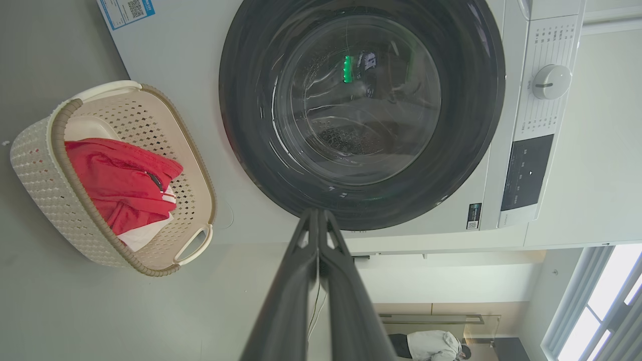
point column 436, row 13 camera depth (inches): 13.3
